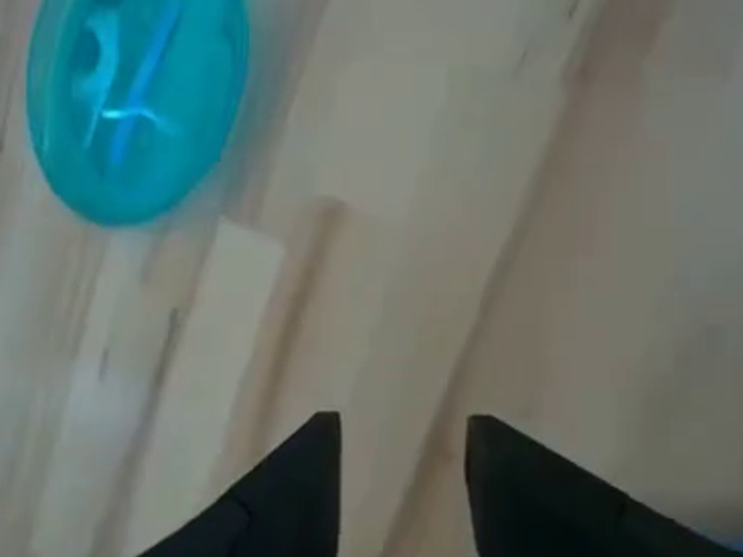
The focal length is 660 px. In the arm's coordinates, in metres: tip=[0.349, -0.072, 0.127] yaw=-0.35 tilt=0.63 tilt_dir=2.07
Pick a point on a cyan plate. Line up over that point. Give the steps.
Cyan plate: at (138, 77)
Spot straight below the gripper: (574, 410)
Gap right in the picture ≈ -0.206 m
Gap up in the picture ≈ 0.161 m
Picture right, in the arm's axes = (cos(yaw), sin(yaw)) = (cos(-0.35), sin(-0.35)) = (0.939, -0.343)
Picture up, in the arm's axes = (-sin(yaw), cos(yaw)) = (0.343, 0.939)
Move = gap right × picture right + gap up × picture up = -0.206 × (0.939, -0.343) + 0.161 × (0.343, 0.939) = (-0.138, 0.222) m
Goal = tip + move = (0.349, -0.072) + (-0.138, 0.222) = (0.211, 0.150) m
Distance to move = √((-0.138)² + 0.222²) = 0.261 m
Lined up before the move (within 0.02 m)? 0.261 ≥ 0.02, so no
